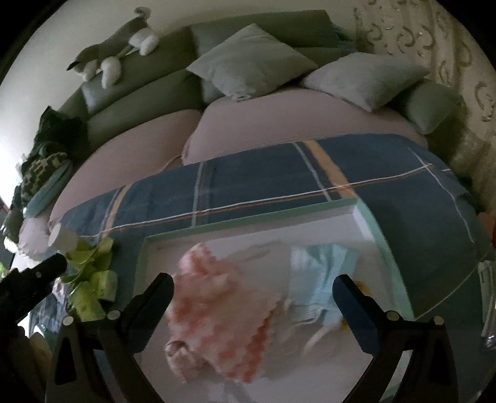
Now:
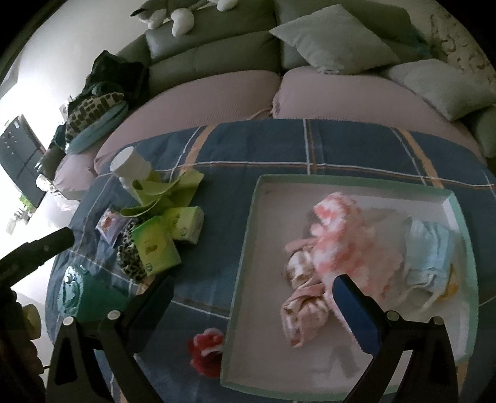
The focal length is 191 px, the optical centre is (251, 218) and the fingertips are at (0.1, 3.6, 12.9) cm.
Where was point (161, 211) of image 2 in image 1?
[88, 276]
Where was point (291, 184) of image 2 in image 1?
[173, 240]
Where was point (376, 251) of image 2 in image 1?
[240, 296]
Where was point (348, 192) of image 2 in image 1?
[225, 235]
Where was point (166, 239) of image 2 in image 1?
[91, 301]
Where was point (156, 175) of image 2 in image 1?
[85, 243]
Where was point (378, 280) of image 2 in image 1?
[248, 323]
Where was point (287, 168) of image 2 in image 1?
[176, 222]
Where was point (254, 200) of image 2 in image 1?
[140, 262]
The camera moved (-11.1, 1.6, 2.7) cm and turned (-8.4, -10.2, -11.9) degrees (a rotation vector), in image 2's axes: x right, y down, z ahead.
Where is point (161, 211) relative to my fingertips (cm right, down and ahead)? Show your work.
Match in image 1: (88, 276)
Lens distortion: too large to triangulate
Estimated depth: about 24.6 cm
Right of the camera: about -12.7 cm
Down from the camera: about -0.9 cm
Offset = (right, down, depth) - fingertips = (-12.7, -0.9, 24.6) - (0.1, 3.6, 12.9) = (-12.8, -4.5, 11.7) cm
Is that point where the fingertips would close? no
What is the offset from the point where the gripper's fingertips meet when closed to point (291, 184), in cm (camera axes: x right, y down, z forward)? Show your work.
Match in image 1: (173, 240)
Lens distortion: too large to triangulate
Estimated depth: about 22.7 cm
Right of the camera: about 4.9 cm
Down from the camera: about -4.1 cm
Offset = (right, down, depth) - fingertips = (4.9, -4.1, 22.7) - (0.1, 3.6, 12.9) = (4.8, -7.7, 9.8) cm
Is that point where the fingertips would close? no
